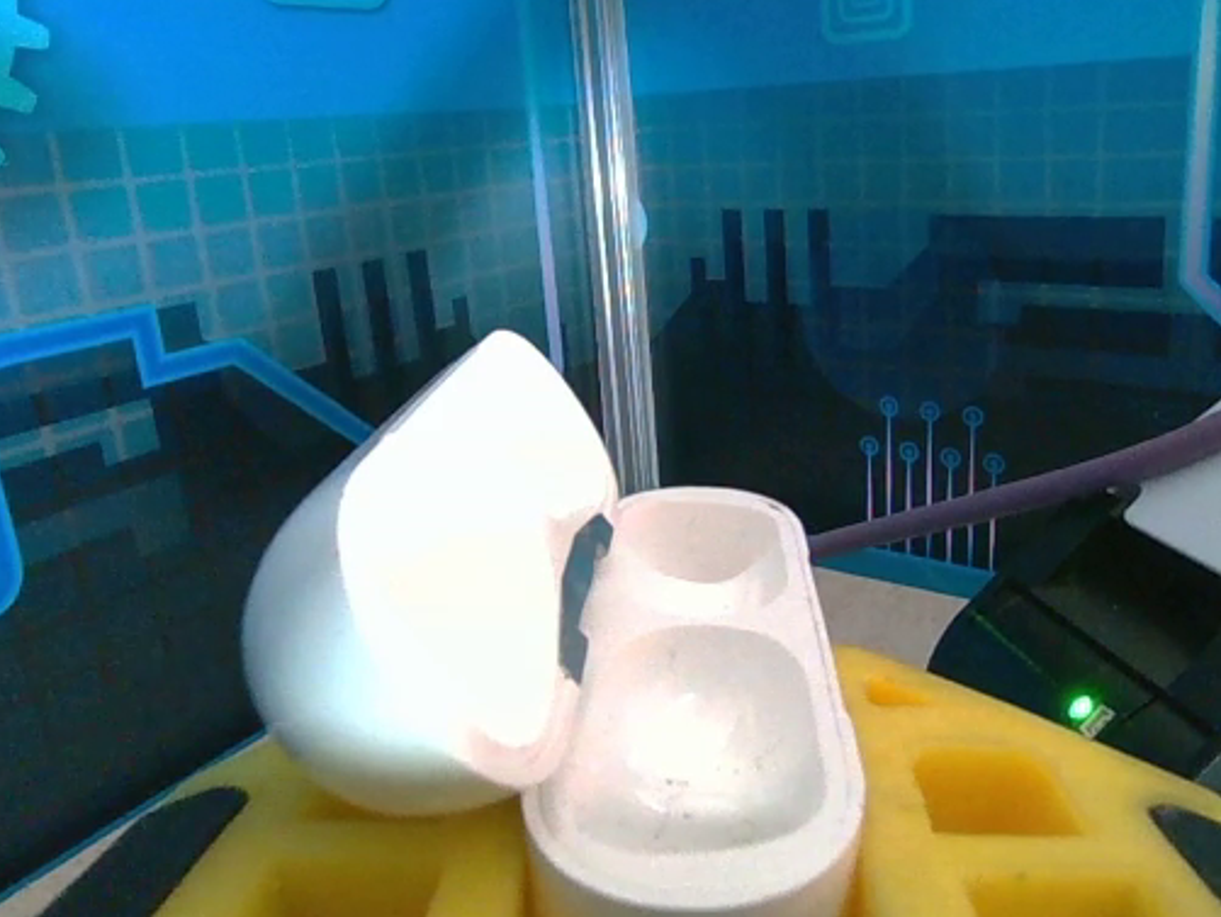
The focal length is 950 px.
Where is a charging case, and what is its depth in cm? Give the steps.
Location: (477, 631)
Edge pixels: (317, 488), (855, 851)
Size in pixels = √((855 - 317)² + (851 - 488)²) = 649 px
Real size ≈ 3.7 cm
Distance from the camera = focal length × real size / size in pixels = 950 × 3.7 / 649 = 5.4 cm
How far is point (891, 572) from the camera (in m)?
0.840
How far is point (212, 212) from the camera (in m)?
0.609
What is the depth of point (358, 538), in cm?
5.1
